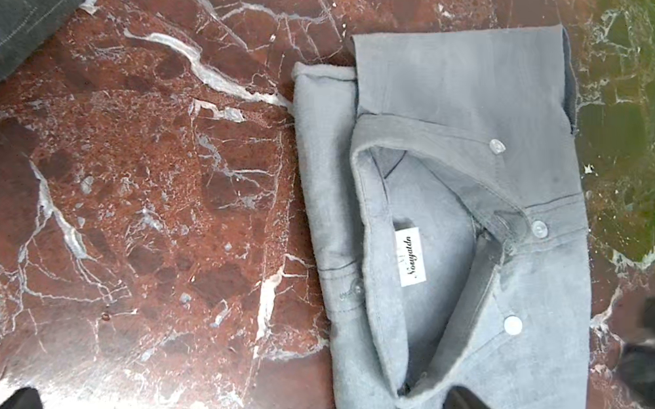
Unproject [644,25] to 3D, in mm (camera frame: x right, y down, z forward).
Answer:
(346, -191, 556)

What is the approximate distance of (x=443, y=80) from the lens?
12.74 inches

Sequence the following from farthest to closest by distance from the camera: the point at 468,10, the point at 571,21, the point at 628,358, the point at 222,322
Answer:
the point at 571,21 > the point at 468,10 > the point at 222,322 > the point at 628,358

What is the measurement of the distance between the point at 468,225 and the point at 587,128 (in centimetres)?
23.4

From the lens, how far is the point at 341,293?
0.283 m

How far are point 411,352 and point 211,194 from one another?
15.7cm

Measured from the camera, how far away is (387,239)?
27.9 cm

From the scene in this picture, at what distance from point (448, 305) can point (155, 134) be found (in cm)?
21.8

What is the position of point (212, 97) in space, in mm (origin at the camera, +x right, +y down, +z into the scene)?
(-71, -62, 260)

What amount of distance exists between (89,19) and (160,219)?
0.112 meters

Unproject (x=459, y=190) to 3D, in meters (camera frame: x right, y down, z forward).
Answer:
(0.086, -0.011, 0.322)

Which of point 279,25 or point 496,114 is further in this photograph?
point 496,114

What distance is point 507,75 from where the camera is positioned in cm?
34.7

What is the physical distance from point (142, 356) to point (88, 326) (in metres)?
0.035

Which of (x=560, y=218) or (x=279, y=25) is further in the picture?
(x=560, y=218)

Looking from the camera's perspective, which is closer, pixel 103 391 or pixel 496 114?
pixel 103 391

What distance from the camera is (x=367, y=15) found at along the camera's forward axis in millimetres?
330

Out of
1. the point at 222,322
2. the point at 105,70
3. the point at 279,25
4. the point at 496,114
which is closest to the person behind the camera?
the point at 105,70

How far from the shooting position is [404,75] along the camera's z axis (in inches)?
12.31

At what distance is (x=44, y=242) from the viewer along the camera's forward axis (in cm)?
20.8

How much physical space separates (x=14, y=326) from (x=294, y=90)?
0.208 meters

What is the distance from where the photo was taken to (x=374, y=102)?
300 mm

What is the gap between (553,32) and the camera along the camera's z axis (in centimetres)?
36.1
